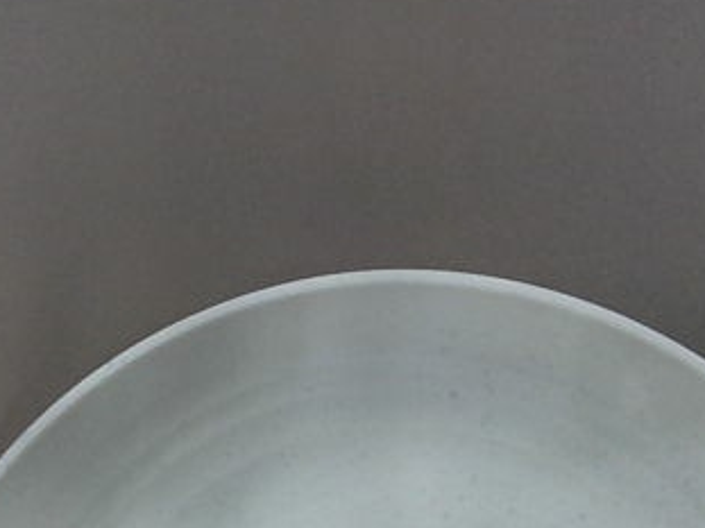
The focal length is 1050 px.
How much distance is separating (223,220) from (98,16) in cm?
6.8

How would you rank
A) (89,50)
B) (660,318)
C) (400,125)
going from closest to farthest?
(660,318)
(400,125)
(89,50)

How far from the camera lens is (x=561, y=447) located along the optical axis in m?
0.211

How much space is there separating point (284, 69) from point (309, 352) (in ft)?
0.258

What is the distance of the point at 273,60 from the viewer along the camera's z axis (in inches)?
10.23

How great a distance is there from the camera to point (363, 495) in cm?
21.7

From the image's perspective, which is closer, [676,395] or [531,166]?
[676,395]

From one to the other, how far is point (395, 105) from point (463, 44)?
0.022 meters

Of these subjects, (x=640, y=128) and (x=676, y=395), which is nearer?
(x=676, y=395)

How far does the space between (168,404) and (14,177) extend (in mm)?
81

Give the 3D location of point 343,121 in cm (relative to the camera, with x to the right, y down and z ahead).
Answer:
(-0.2, -3.4, 25.2)

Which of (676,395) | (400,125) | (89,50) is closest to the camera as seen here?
(676,395)

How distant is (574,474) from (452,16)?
0.114 m

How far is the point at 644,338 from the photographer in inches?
7.96

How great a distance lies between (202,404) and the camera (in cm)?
21.9

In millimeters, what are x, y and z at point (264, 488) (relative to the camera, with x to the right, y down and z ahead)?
(-19, 48, 220)

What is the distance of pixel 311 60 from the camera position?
25.8 cm

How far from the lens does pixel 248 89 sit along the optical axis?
0.258m

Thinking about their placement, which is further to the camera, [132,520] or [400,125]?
[400,125]

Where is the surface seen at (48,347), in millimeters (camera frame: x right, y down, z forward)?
(-72, 20, 246)

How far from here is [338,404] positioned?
0.718 feet

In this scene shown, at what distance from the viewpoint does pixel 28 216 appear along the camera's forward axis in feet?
0.844
